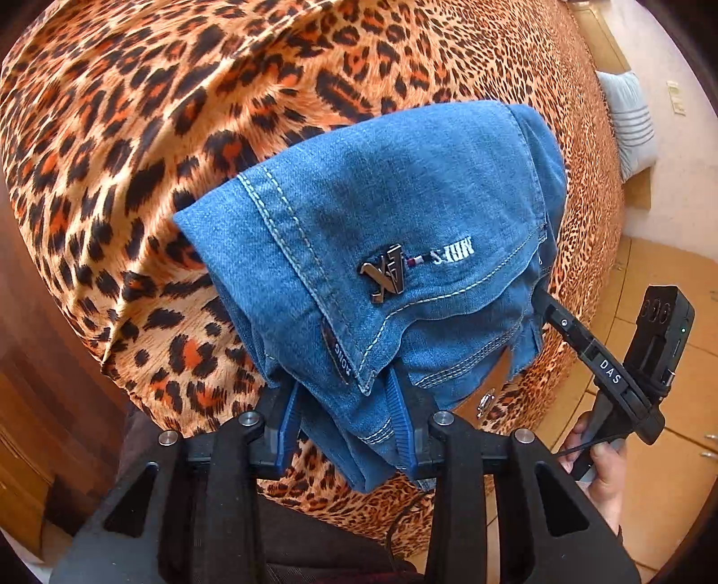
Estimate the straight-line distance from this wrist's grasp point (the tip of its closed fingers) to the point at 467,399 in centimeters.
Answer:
8.6

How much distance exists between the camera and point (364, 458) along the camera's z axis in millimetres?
137

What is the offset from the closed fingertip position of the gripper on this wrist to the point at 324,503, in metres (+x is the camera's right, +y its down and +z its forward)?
(-0.017, 0.134, 0.047)

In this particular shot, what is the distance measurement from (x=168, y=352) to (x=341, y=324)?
0.078 meters

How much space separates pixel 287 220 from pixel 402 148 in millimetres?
49

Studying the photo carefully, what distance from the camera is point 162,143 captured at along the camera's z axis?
8.0 cm

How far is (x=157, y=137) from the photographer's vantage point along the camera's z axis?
0.078m

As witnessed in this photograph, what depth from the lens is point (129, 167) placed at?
7.6 cm

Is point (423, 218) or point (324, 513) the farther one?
point (324, 513)

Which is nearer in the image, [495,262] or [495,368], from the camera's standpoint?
[495,262]

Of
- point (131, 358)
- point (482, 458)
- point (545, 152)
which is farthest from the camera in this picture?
point (545, 152)

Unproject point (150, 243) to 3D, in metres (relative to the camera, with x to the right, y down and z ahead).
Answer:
(-0.077, -0.020, 0.088)

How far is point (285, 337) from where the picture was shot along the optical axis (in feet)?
0.283

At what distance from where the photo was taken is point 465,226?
105mm

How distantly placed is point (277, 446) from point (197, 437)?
0.089 ft

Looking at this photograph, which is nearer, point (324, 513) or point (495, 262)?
point (495, 262)

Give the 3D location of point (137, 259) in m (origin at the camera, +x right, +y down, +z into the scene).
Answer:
(-0.083, -0.014, 0.087)

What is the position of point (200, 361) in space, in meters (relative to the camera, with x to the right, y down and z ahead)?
(-0.065, 0.030, 0.110)

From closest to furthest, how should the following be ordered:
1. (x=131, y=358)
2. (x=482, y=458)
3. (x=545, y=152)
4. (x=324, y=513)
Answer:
(x=482, y=458) → (x=131, y=358) → (x=545, y=152) → (x=324, y=513)

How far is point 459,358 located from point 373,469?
8.7cm

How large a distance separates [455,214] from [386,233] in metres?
0.032

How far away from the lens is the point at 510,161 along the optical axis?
0.112m

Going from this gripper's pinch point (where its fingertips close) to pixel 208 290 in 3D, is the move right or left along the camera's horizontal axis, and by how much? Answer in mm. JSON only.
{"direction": "left", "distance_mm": 57}

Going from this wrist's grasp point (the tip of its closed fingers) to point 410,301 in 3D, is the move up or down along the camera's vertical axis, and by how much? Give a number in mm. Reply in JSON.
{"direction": "up", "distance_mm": 32}

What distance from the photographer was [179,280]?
0.324ft

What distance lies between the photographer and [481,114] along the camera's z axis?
0.105 meters

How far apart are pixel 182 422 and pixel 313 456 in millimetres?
88
